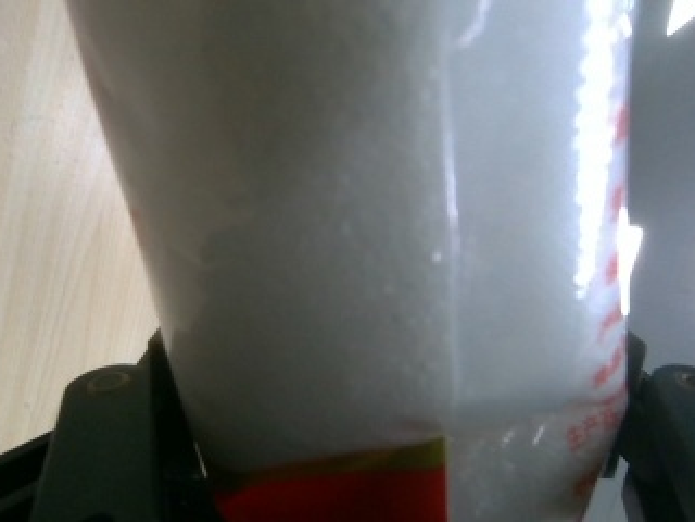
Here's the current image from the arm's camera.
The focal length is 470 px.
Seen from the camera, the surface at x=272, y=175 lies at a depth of 54 mm.
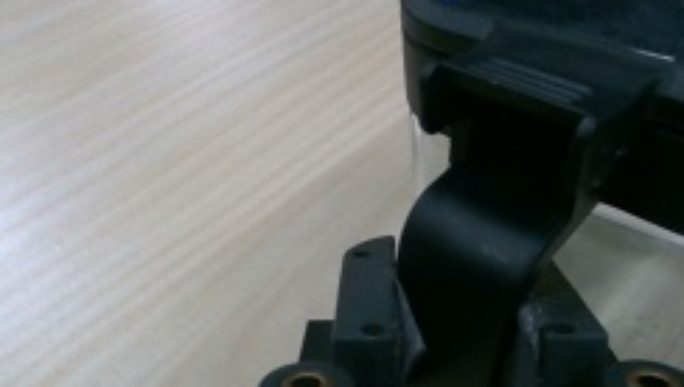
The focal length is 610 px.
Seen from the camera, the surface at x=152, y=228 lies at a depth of 192 mm.
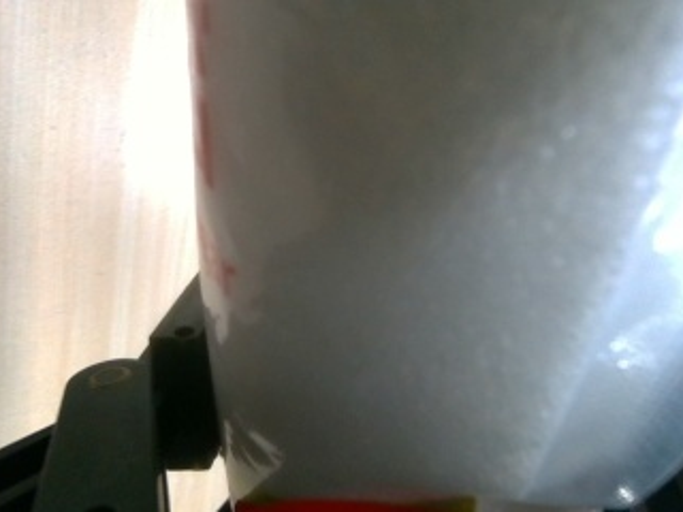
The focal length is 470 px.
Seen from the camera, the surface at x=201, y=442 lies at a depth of 76 mm.
